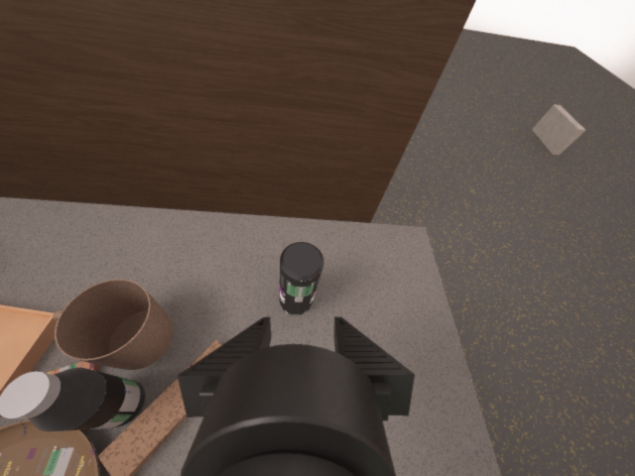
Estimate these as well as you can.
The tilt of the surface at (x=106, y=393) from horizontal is 90 deg.
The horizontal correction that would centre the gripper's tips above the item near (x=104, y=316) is 21 cm.
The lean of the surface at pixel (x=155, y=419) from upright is 90 deg.
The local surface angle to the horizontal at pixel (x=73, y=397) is 69 deg.
